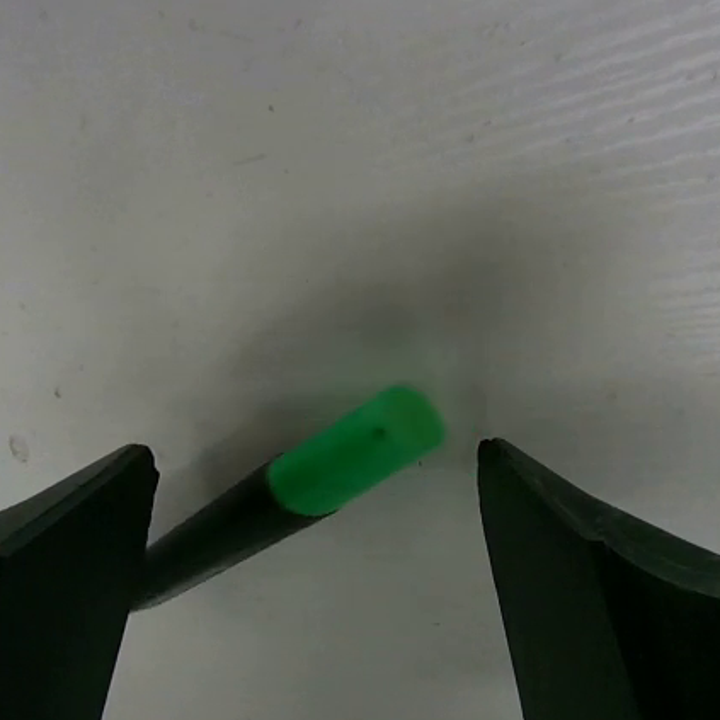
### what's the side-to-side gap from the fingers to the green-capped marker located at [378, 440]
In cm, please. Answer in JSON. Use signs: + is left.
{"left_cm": -1.4}

